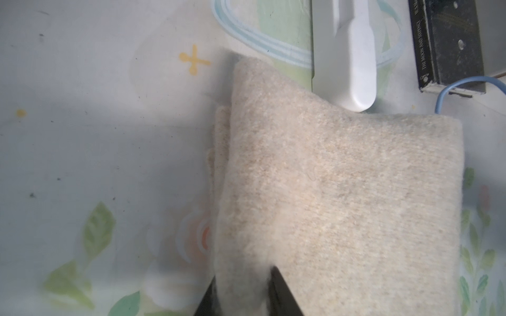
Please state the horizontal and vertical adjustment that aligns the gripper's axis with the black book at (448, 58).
Right 11 inches / up 4 inches.
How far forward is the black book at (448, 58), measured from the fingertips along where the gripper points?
9 inches.
